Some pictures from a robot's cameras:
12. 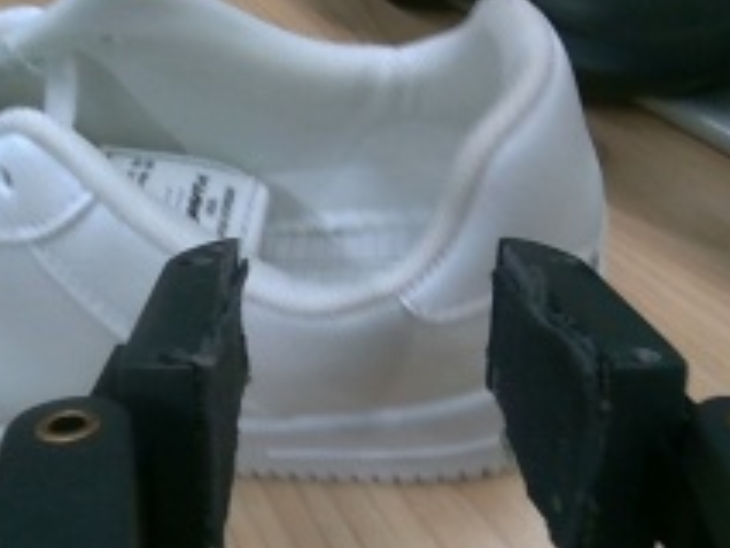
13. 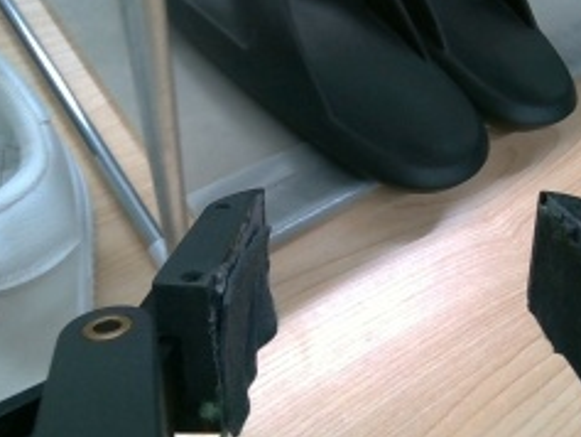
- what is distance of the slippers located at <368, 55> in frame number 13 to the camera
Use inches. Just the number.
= 12
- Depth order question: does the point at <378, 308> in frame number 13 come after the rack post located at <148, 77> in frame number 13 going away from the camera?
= yes
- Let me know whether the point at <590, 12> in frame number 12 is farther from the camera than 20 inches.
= no
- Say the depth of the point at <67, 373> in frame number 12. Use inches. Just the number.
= 7
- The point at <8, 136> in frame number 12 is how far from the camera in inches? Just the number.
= 6
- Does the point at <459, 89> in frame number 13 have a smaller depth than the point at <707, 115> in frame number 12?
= no
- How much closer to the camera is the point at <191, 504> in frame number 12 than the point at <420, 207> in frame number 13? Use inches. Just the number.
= 9
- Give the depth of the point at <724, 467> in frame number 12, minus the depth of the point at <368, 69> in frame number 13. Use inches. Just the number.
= -9
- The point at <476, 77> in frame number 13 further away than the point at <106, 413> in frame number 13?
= yes
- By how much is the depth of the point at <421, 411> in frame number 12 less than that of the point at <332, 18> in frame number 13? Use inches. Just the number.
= 5
